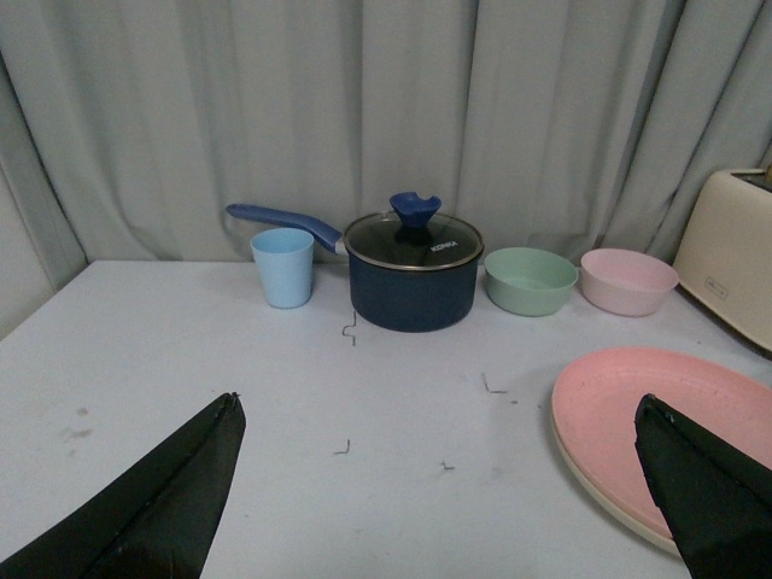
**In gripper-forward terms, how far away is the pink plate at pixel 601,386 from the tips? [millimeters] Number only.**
286

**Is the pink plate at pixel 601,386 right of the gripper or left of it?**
right

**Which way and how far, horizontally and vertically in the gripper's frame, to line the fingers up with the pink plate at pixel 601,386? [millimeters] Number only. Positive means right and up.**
[203, -243]

